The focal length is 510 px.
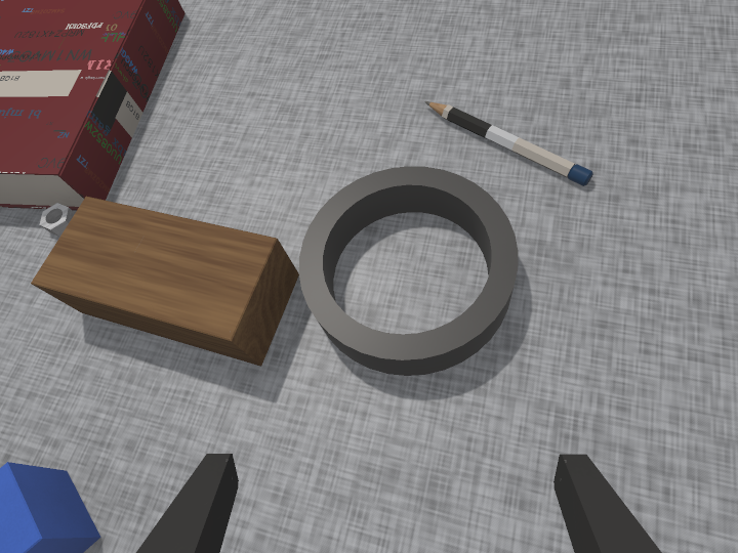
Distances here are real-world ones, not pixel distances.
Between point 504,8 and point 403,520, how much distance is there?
0.30 m

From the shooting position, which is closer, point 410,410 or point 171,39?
point 410,410

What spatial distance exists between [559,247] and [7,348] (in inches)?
11.28

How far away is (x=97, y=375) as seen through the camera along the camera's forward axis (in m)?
0.25

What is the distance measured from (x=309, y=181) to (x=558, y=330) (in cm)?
15.3

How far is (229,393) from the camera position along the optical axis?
238mm

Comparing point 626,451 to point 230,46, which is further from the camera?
point 230,46

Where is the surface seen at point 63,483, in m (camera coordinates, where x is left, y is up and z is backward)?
(0.134, -0.091, -0.223)

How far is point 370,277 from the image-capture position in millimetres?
254

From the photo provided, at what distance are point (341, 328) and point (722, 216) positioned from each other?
186 millimetres

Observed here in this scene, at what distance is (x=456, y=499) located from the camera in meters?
0.20

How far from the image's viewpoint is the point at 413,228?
0.26 m

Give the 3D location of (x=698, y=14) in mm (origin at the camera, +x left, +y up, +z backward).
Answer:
(-192, 153, -298)

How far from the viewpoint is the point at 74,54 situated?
12.26 inches

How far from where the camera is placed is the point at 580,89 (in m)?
0.29

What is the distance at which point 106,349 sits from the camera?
0.26m

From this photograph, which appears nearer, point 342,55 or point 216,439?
point 216,439
